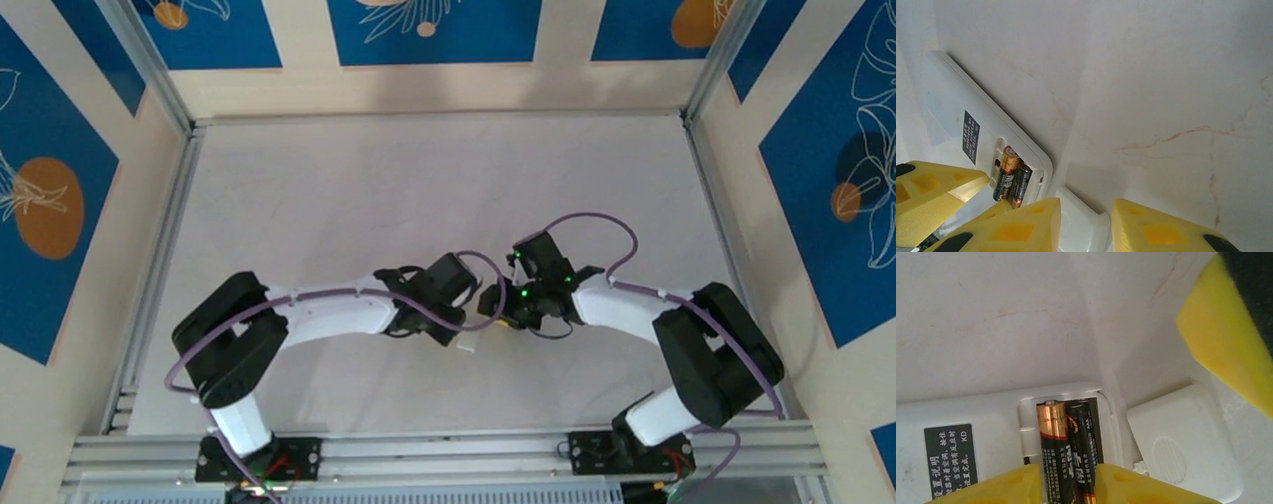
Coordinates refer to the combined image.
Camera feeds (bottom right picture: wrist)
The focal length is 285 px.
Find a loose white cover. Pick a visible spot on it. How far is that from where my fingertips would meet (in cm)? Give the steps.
Where the fingertips would meet: at (1068, 478), depth: about 9.4 cm
Loose white cover: at (1183, 442), depth: about 11.1 cm
Ahead = object depth - fingertip depth = 11.1 - 9.4 = 1.7 cm
Right of the fingertips: about 4.6 cm
Down from the fingertips: about -0.8 cm
Total distance = sqrt(ahead^2 + right^2 + down^2) = sqrt(1.7^2 + 4.6^2 + (-0.8)^2) = 5.0 cm
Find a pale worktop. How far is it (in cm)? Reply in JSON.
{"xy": [961, 294], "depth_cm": 11.7}
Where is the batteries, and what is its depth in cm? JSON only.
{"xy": [1069, 452], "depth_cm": 10.0}
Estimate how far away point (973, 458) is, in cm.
10.0
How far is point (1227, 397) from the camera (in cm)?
11.6
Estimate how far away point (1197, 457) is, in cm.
11.0
